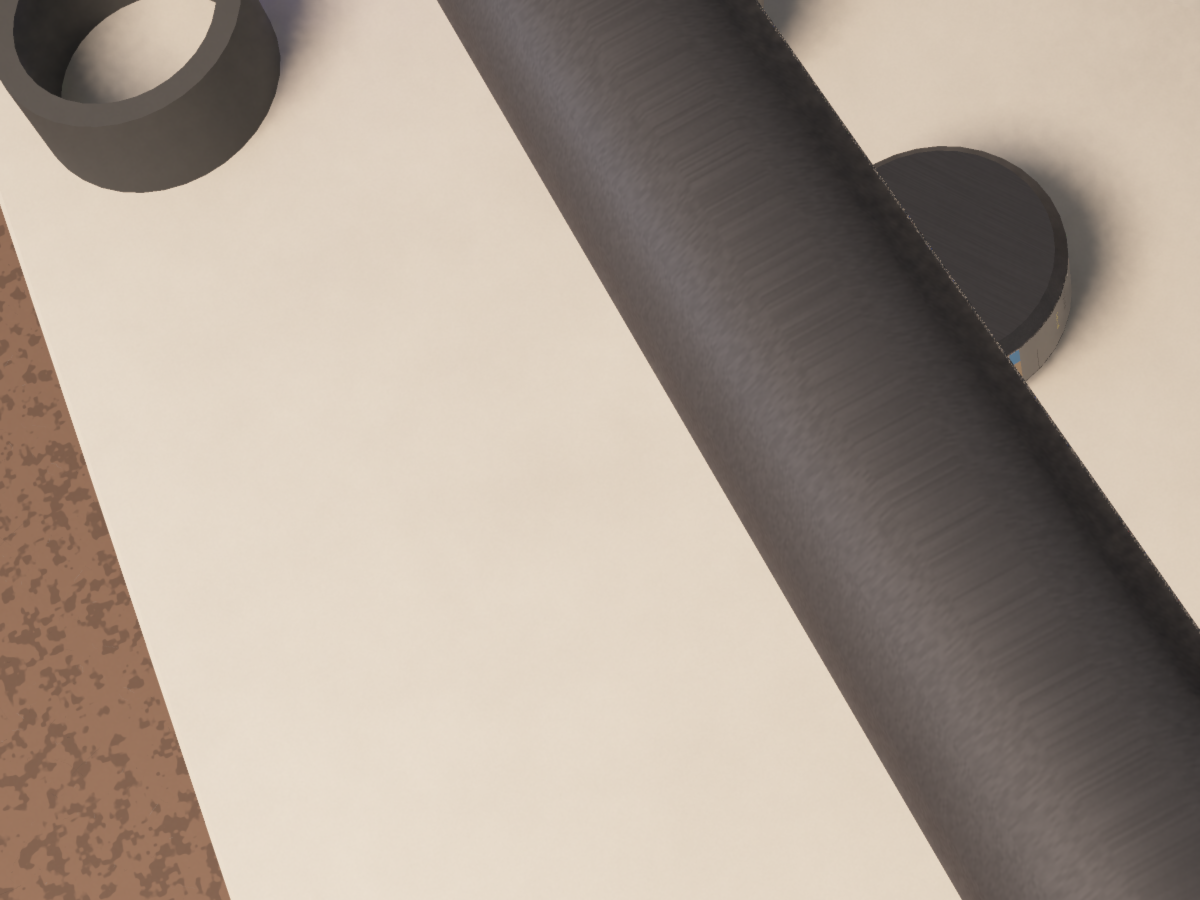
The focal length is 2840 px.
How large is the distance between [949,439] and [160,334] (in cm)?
67.9

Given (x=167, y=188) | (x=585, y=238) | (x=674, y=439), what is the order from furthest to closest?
(x=167, y=188) > (x=674, y=439) > (x=585, y=238)

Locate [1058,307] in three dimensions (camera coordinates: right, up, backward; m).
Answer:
(0.149, 0.046, -0.922)

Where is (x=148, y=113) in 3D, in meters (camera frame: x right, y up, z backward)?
(-0.158, 0.118, -0.995)

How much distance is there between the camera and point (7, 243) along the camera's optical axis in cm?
191.7

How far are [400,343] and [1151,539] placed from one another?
0.268m

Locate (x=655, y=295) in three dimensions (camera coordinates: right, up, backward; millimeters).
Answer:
(8, 22, -405)

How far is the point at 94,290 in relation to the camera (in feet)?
3.369

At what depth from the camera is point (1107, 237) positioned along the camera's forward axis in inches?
37.71

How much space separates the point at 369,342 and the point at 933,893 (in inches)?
11.00

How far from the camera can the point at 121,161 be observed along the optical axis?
1.019 meters

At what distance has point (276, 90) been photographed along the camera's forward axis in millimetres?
1047

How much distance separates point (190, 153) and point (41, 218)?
2.56 inches

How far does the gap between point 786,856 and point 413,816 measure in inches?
4.84

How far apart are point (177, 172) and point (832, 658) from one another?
69.4cm

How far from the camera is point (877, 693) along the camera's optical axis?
36.0 centimetres

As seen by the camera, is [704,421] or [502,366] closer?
[704,421]

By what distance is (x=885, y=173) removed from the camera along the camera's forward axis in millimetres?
944

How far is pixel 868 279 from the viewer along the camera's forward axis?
0.387m

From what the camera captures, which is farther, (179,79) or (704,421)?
(179,79)

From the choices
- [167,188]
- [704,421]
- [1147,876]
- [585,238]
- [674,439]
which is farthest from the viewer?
[167,188]

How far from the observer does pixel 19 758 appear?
5.774 feet
